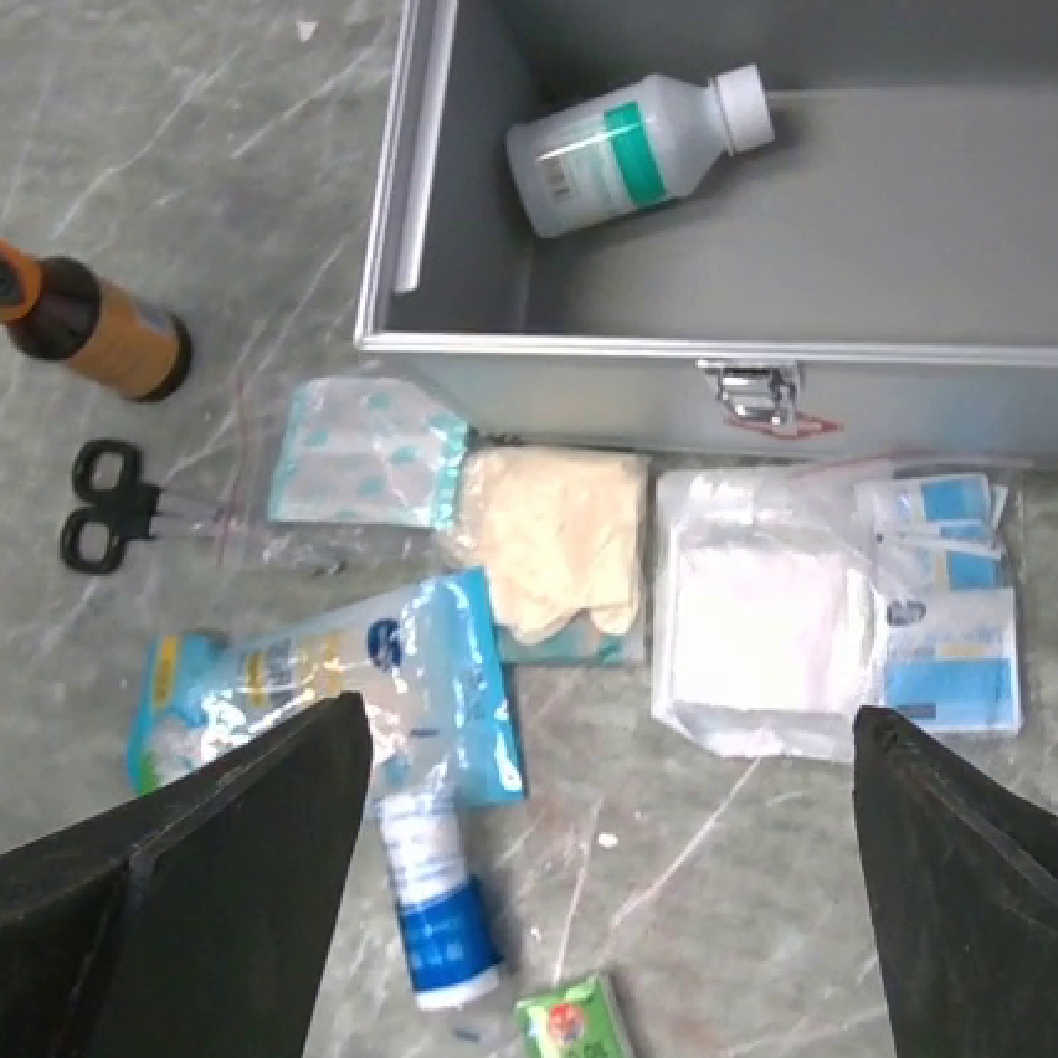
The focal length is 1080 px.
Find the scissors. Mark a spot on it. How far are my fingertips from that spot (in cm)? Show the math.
Where the fingertips would meet: pixel (601, 727), depth ≈ 14.9 cm
Scissors: pixel (130, 510), depth ≈ 48.8 cm
Forward = object depth − fingertip depth = 48.8 − 14.9 = 33.9 cm
Right of the fingertips ≈ -22.7 cm
Down from the fingertips ≈ -5.5 cm
Straight-line distance = √(forward² + right² + down²) = √(33.9² + (-22.7)² + (-5.5)²) = 41.2 cm
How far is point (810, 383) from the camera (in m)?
0.326
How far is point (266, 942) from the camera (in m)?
0.112
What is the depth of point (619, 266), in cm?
44.7
